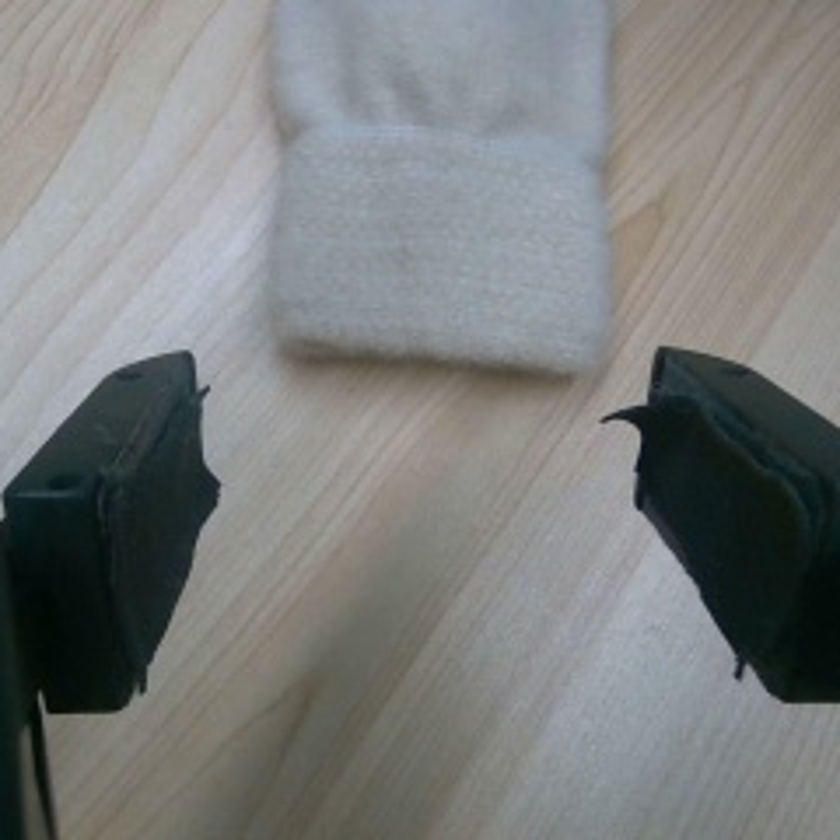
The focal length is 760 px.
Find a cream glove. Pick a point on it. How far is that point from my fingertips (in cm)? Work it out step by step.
Where the fingertips would meet: at (408, 387), depth ≈ 10.8 cm
Cream glove: at (439, 239), depth ≈ 17.6 cm
Ahead = object depth - fingertip depth = 17.6 - 10.8 = 6.8 cm
Right of the fingertips ≈ 1.0 cm
Down from the fingertips ≈ -3.7 cm
Distance = √(ahead² + right² + down²) = √(6.8² + 1.0² + (-3.7)²) = 7.8 cm
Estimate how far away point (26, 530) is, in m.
0.071
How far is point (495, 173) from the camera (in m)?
0.185
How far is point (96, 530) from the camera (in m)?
0.072
